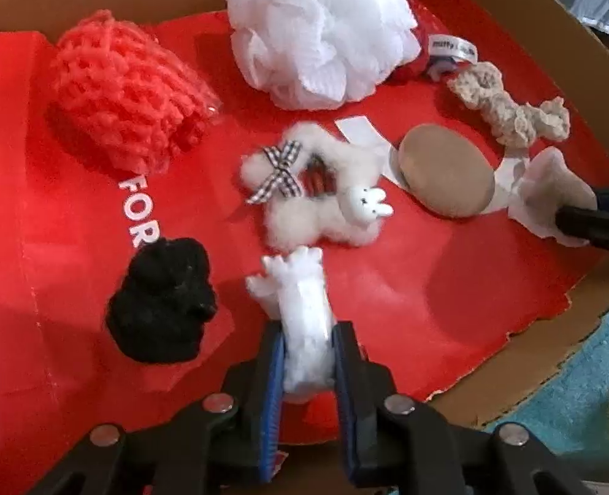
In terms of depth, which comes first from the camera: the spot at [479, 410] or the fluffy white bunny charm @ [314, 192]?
spot at [479, 410]
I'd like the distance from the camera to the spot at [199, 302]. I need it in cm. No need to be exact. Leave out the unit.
11
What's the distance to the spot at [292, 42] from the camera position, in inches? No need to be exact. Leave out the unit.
5
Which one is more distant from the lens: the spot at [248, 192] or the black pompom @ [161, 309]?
spot at [248, 192]
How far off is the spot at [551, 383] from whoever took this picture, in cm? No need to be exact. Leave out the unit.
15
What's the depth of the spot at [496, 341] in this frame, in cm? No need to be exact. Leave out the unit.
15
